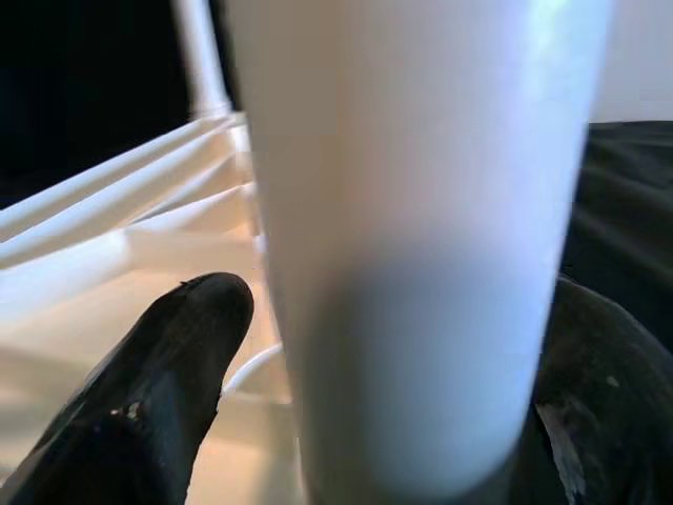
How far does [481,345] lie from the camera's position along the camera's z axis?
54 millimetres

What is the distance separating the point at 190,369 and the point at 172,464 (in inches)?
0.56

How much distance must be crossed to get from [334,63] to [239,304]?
6.1 centimetres

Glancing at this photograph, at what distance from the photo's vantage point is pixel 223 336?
8.4 cm

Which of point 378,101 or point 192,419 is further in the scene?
point 192,419

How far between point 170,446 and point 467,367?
0.046m

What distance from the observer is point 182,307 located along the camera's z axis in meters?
0.074

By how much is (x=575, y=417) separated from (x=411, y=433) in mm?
27

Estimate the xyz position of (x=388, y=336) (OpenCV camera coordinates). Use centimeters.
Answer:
(0.7, 1.1, 5.4)

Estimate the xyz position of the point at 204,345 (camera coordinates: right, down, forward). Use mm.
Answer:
(-23, 17, 75)

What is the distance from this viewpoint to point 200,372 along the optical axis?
0.241 feet

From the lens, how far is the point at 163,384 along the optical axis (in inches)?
2.47

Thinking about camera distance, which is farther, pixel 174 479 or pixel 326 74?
pixel 174 479

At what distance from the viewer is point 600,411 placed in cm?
6.1

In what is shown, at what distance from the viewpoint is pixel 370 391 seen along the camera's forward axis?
2.22 inches

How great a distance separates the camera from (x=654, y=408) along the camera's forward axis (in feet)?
0.183

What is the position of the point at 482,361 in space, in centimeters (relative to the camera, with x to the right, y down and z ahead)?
(1.9, 1.5, 5.5)

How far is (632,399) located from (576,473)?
0.014 m

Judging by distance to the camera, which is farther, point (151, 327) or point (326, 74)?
point (151, 327)

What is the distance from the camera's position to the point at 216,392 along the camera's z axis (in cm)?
8.0

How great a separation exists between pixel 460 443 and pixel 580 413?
2.0cm
